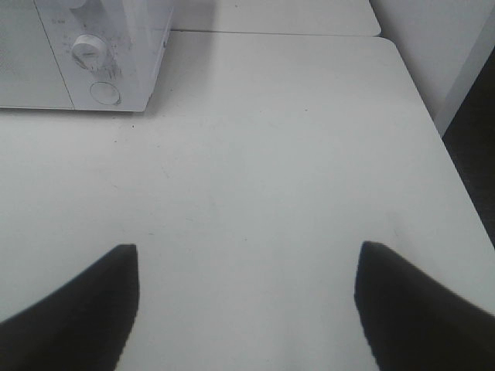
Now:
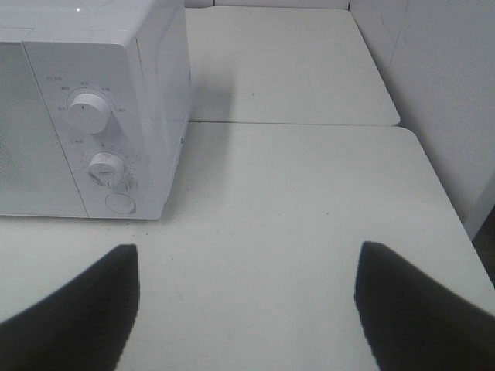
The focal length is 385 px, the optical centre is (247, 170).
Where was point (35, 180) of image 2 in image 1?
[20, 67]
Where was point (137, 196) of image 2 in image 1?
[121, 86]
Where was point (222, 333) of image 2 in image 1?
[206, 203]
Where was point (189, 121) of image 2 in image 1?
[172, 29]
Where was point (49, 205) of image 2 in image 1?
[35, 96]
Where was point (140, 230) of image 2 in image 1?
[126, 123]
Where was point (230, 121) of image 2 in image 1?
[213, 31]
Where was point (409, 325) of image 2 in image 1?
on the gripper
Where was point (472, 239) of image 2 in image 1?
[442, 136]
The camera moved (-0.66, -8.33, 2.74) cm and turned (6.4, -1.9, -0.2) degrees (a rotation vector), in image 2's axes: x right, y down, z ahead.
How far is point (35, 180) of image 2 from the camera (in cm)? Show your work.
Same point in image 1: (20, 67)
Lens distortion: small
Without the rotation = (20, 67) rotated by (-6.4, 1.9, 0.2) degrees = (42, 113)
Shift in y = 113 - 180 = -67 px
Pixels from centre = 113 - 170 = -57 px
Depth = (focal length * move down - pixels from centre * move ahead) / shift = (385 * (-8.33) - (-57) * 2.74) / (-67) = (-3207.05 - (-156.18)) / (-67) = -3050.87 / (-67) = 45.5 cm
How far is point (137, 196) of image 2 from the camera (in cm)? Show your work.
Same point in image 1: (121, 86)
Lens distortion: small
Without the rotation = (121, 86) rotated by (-6.4, 1.9, 0.2) degrees = (137, 130)
Shift in y = 130 - 196 = -66 px
Pixels from centre = 130 - 170 = -40 px
Depth = (focal length * move down - pixels from centre * move ahead) / shift = (385 * (-8.33) - (-40) * 2.74) / (-66) = (-3207.05 - (-109.6)) / (-66) = -3097.45 / (-66) = 46.9 cm
